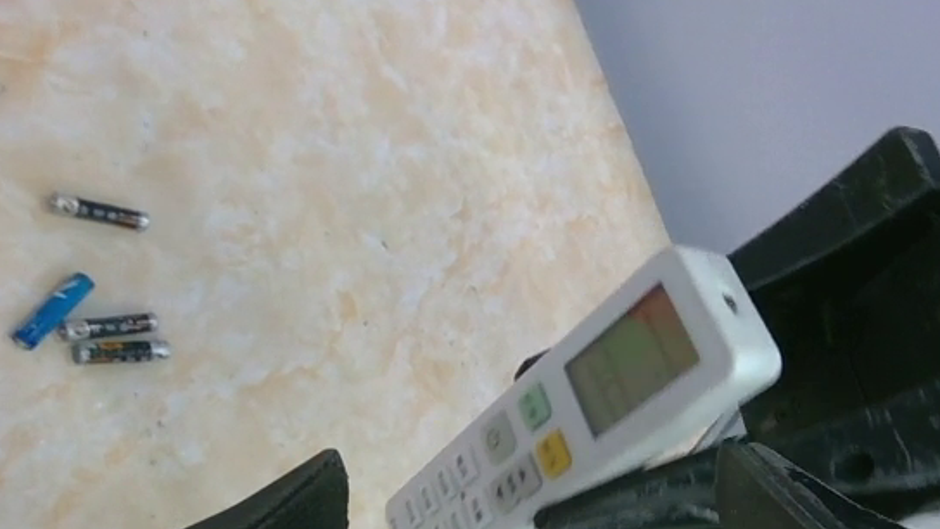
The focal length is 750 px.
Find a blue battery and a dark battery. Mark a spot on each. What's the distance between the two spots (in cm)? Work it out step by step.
Blue battery: at (75, 287), depth ≈ 34.7 cm
Dark battery: at (140, 322), depth ≈ 37.0 cm
Difference across the image ≈ 2.4 cm
Depth difference = 37.0 - 34.7 = 2.3 cm
Distance = √(difference across the image² + depth difference²) = √(2.4² + 2.3²) = 3.3 cm
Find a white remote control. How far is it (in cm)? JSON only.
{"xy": [669, 355], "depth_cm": 17.0}
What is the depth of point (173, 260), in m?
0.395
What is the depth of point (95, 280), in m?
0.364
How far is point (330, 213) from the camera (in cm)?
48.0
